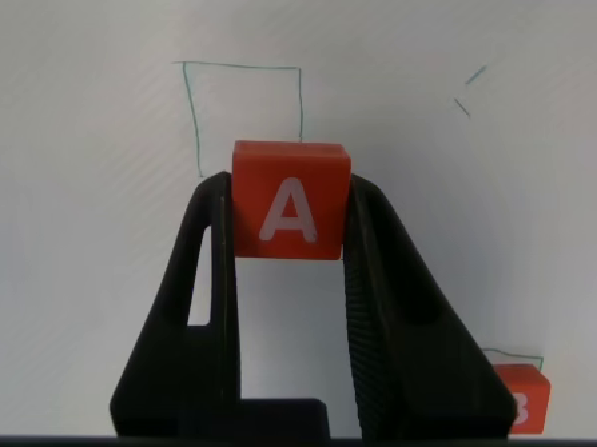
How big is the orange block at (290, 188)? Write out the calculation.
Actual span: about 3.0 cm
Edge pixels: (288, 258), (292, 143)
Apparent span = sqrt((292 - 288)^2 + (258 - 143)^2) = 115 px
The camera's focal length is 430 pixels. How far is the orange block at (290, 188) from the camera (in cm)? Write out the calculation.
Depth = focal length * actual span / apparent span = 430 * 3.0 / 115 = 11.2 cm
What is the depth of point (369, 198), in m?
0.108
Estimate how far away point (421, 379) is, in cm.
6.7
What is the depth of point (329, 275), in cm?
20.3
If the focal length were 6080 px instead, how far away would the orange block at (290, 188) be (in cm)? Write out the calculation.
Depth = focal length * actual span / apparent span = 6080 * 3.0 / 115 = 158.6 cm
